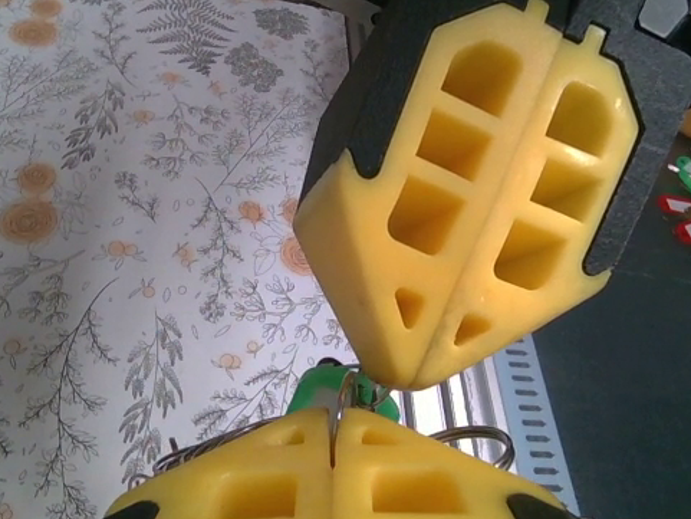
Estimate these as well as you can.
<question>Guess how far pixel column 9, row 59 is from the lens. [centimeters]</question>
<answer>It's about 46.6 centimeters away.</answer>
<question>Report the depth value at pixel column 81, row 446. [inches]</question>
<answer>It's roughly 12.7 inches from the lens.</answer>
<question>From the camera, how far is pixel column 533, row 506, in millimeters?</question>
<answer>Pixel column 533, row 506 sits about 64 millimeters away.</answer>
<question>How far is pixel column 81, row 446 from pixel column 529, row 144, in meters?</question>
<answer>Somewhere around 0.321 meters.</answer>
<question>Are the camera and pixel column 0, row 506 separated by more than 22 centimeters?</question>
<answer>Yep.</answer>
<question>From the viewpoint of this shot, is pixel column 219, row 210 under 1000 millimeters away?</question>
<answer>Yep.</answer>
